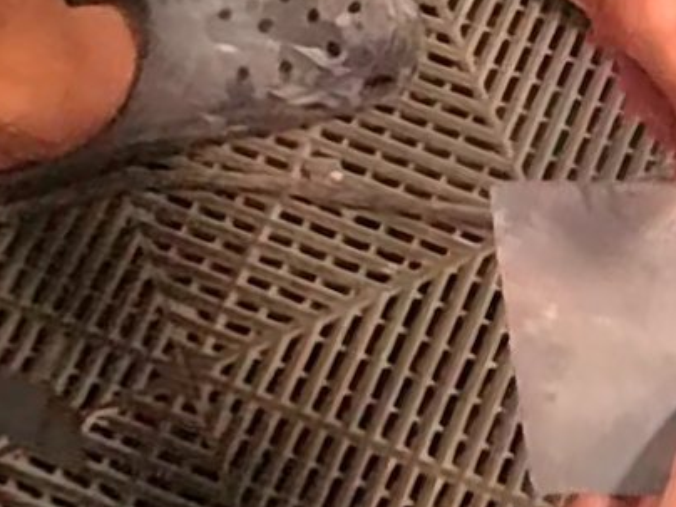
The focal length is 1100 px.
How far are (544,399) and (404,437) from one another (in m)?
0.260

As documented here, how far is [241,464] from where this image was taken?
1.993 feet

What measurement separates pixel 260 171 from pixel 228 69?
0.071 m

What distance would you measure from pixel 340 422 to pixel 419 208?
0.395 feet

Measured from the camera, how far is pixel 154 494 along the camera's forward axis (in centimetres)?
61.1

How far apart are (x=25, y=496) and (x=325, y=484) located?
0.149 meters

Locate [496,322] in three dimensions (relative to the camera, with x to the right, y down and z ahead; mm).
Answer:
(85, 37, 594)

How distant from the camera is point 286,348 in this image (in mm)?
613

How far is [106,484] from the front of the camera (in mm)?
618

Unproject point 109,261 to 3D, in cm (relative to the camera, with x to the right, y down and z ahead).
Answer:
(-11.7, 0.3, 64.5)

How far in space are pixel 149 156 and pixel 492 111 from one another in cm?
19.0

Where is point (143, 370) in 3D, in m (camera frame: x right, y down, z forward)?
(-0.096, 0.060, 0.625)

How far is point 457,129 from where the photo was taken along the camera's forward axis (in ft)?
2.048

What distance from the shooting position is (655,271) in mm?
337

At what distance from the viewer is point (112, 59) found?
1.874 ft

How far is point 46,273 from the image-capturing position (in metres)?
0.647

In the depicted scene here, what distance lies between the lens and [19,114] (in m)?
0.562

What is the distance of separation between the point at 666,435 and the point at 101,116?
353 millimetres
